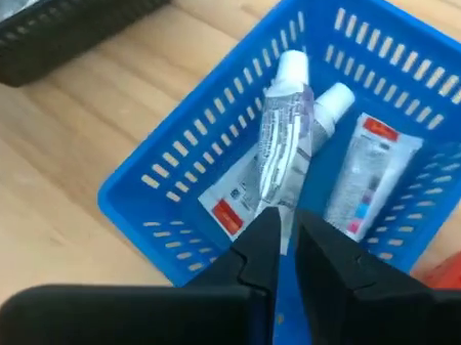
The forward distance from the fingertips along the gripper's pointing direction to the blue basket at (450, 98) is 0.07 meters.
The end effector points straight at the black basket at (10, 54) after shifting 0.16 meters left and 0.05 meters up.
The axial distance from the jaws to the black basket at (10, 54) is 0.11 meters.
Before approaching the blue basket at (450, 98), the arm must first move 0.08 meters right and 0.03 meters up.
